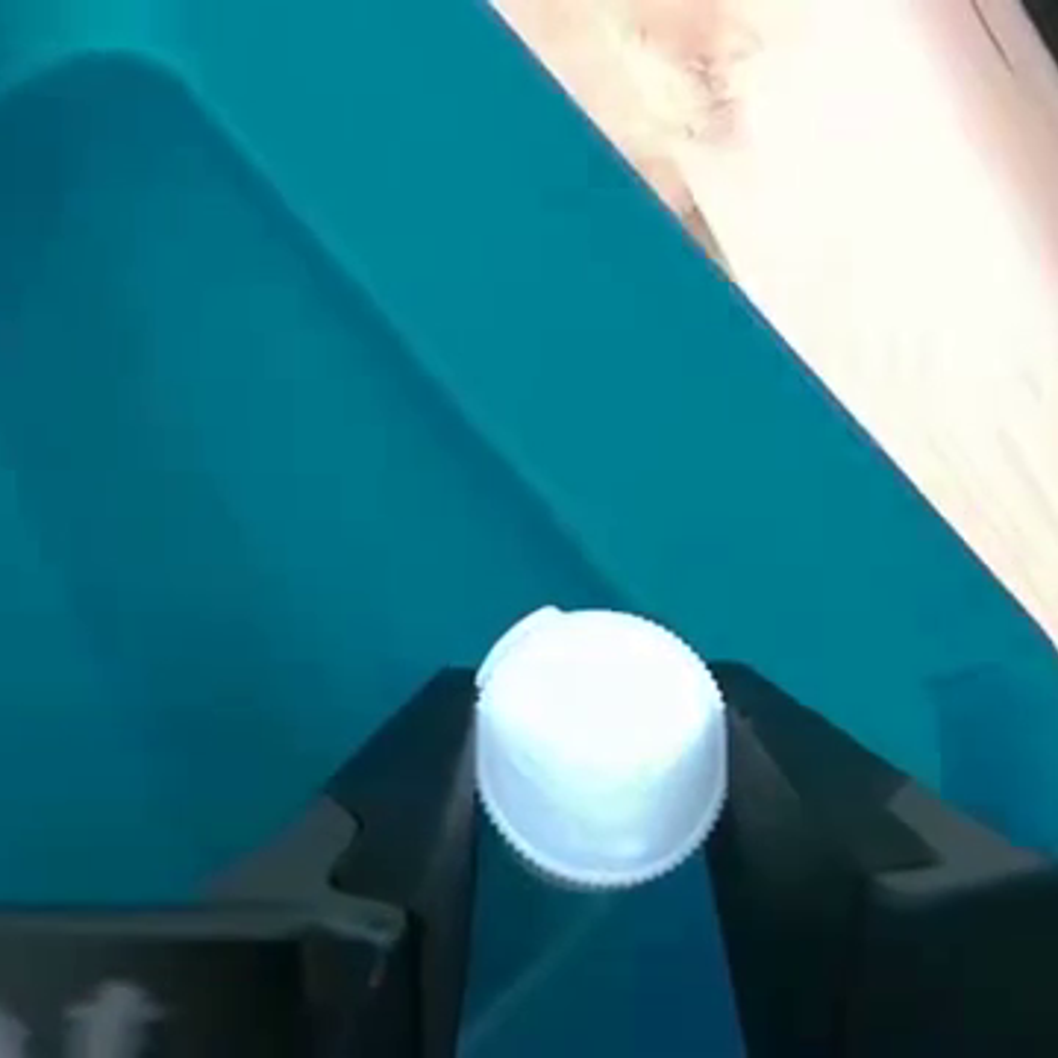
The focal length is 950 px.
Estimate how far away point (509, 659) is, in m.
0.10
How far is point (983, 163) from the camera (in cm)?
20.2
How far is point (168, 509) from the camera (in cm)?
14.9
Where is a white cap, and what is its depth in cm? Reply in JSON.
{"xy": [601, 736], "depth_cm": 9.2}
